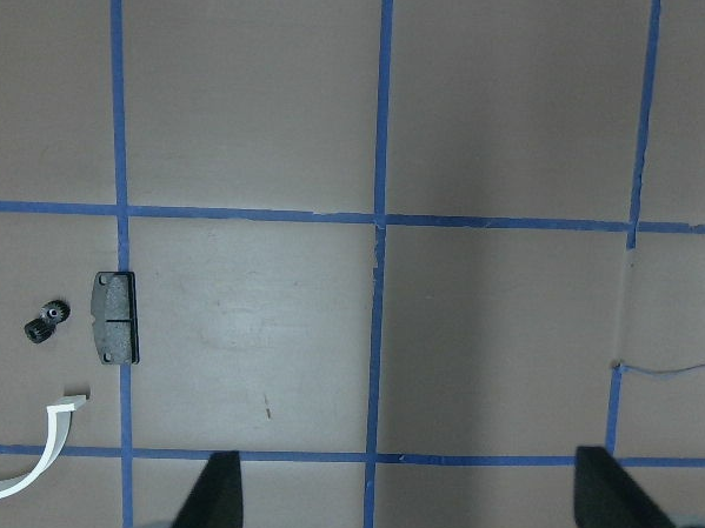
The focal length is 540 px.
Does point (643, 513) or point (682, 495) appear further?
point (682, 495)

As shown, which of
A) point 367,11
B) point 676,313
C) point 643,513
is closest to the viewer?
point 643,513

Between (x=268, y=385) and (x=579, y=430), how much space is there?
31.4cm

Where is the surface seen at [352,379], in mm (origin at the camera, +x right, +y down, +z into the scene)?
(0, 113, 536)

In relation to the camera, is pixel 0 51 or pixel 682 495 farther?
pixel 682 495

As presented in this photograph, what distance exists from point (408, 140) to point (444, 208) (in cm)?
7.2

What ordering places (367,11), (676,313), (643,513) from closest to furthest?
(643,513), (367,11), (676,313)

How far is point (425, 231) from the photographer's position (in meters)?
0.517

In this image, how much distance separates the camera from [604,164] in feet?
1.668

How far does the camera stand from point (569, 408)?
1.773 ft

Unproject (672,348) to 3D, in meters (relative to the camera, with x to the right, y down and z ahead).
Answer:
(0.318, 0.084, 0.533)

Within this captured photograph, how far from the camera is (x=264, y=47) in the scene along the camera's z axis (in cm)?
49.4

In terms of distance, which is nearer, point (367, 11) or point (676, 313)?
point (367, 11)

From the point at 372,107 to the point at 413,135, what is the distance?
0.046 m

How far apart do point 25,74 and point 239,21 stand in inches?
7.87

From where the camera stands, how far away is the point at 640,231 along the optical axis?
51.7cm

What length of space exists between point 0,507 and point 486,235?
55.4cm

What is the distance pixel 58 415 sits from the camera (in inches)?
20.32

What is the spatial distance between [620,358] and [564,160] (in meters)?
0.204

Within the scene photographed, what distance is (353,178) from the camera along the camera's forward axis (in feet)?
1.672

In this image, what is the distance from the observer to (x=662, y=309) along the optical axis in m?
0.527

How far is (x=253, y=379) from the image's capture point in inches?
21.07

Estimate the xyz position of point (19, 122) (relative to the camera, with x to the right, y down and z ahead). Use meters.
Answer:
(-0.304, -0.129, 0.501)
